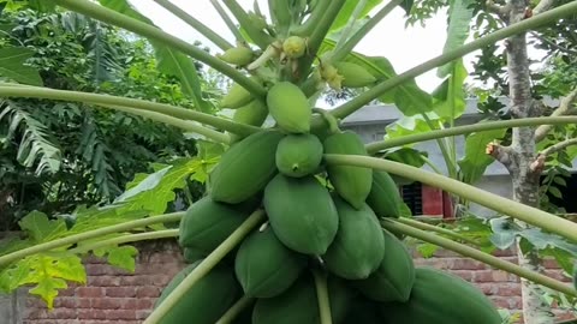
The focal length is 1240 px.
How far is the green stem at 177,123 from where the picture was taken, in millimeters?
2768
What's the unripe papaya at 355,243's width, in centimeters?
10.3
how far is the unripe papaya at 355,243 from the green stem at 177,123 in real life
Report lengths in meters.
0.593
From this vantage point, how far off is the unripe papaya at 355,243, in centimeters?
238.1
